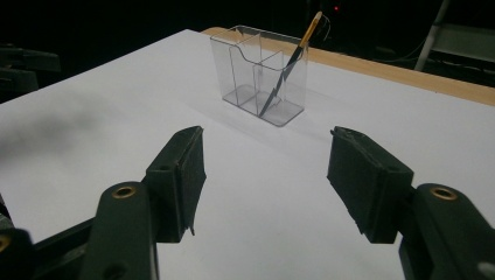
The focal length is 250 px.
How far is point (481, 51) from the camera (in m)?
1.284
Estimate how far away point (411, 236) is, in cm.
6.9
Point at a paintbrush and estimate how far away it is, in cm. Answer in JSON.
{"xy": [294, 56], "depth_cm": 31.7}
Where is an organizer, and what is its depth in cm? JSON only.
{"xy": [253, 51], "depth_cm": 36.6}
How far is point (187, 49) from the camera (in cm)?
59.5
